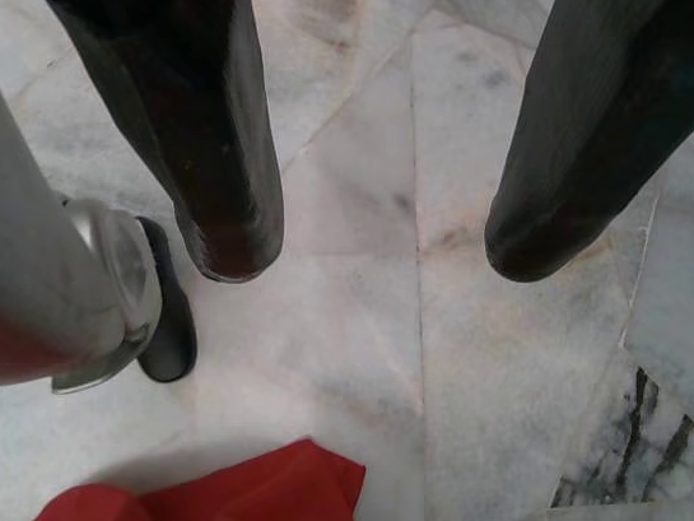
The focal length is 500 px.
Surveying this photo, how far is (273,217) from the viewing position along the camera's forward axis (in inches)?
3.51

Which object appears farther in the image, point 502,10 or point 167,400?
point 502,10

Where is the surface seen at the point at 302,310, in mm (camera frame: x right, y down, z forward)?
(-52, 59, 590)

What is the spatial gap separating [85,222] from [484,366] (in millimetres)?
485

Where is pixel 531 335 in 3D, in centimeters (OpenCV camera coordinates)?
(22.6, 9.2, 61.1)

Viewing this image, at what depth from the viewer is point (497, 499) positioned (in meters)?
0.575

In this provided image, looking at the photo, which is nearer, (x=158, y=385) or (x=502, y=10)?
(x=158, y=385)

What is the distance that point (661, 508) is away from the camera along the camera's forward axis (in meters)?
0.590

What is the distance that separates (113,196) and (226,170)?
58.8 cm

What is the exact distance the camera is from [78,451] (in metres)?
0.541

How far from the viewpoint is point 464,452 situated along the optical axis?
0.581m

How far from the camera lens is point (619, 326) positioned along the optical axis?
623mm

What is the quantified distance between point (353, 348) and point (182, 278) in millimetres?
215

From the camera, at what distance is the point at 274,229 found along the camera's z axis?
0.302ft

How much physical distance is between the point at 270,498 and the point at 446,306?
292mm

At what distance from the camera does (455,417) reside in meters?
0.587
